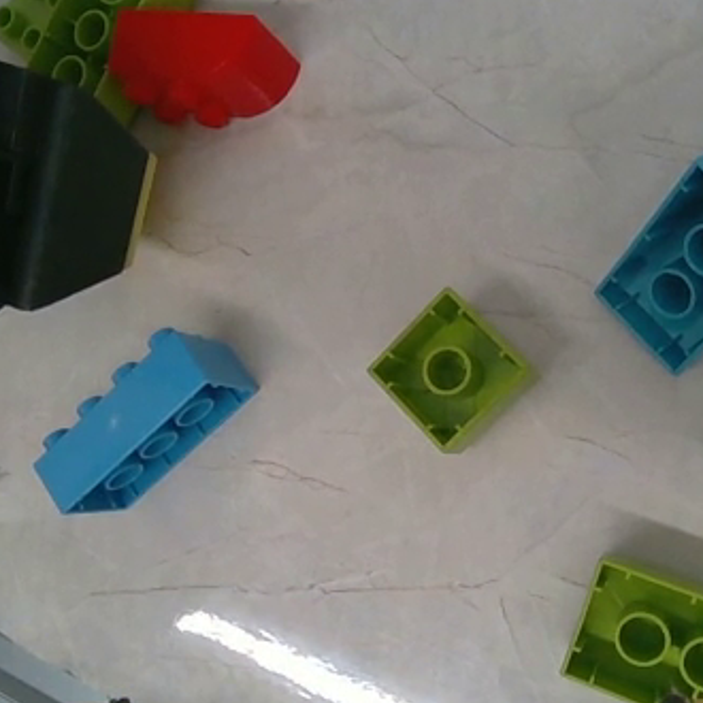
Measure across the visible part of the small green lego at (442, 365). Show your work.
Real size ≈ 3.3 cm
Endpoints: (407, 330), (495, 417)
Size in the image = √((495 − 407)² + (417 − 330)²) = 124 px
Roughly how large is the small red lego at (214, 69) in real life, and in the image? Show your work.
Real size ≈ 5.6 cm
Endpoints: (109, 64), (296, 74)
Size in the image = √((296 − 109)² + (74 − 64)²) = 187 px
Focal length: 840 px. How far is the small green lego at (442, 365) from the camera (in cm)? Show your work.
Distance = focal length × real size / size in the image = 840 × 3.3 / 124 = 22.4 cm
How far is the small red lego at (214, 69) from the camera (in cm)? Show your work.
Distance = focal length × real size / size in the image = 840 × 5.6 / 187 = 25.2 cm
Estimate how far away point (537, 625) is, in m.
0.233
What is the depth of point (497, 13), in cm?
24.3
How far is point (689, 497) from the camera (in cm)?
22.2
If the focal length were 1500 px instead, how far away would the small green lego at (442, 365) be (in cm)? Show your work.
Distance = focal length × real size / size in the image = 1500 × 3.3 / 124 = 39.9 cm
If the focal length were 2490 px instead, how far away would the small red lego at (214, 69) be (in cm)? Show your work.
Distance = focal length × real size / size in the image = 2490 × 5.6 / 187 = 74.6 cm
